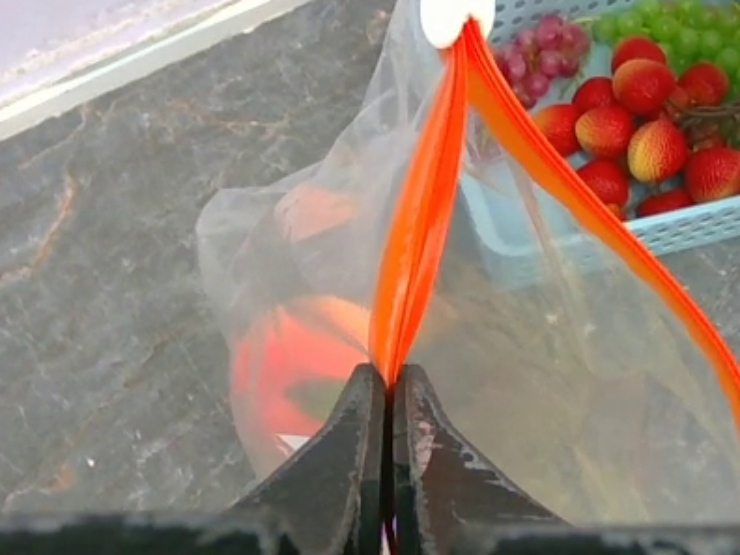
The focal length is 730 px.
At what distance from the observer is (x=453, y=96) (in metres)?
0.15

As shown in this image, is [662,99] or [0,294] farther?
[0,294]

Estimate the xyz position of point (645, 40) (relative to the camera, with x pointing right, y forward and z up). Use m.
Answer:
(0.194, 0.504, 0.167)

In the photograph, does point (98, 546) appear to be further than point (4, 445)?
No

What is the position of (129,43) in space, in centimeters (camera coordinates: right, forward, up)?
(-19.2, 59.3, 18.7)

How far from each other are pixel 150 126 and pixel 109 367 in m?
0.19

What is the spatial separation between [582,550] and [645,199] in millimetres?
492

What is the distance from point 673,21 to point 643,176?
15.5cm

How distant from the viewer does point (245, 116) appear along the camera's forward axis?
564 millimetres

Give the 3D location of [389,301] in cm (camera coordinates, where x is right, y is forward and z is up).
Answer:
(0.4, 13.6, -0.5)

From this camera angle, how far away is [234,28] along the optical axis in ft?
1.97

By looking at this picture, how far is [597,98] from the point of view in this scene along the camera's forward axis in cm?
50.4

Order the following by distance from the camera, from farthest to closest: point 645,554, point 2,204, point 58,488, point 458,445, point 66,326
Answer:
point 2,204, point 66,326, point 58,488, point 458,445, point 645,554

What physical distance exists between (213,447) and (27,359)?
0.14 m

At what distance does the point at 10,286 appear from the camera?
1.698 ft

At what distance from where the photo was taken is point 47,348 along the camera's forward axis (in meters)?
0.50

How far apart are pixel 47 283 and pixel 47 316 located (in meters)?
0.03

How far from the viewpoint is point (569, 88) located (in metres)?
0.55

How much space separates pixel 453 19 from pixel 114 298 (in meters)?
0.42

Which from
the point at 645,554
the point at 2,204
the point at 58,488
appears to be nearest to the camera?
the point at 645,554

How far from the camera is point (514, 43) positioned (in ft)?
1.72

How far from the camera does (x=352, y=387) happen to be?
0.13 metres

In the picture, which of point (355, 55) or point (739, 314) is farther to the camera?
point (355, 55)
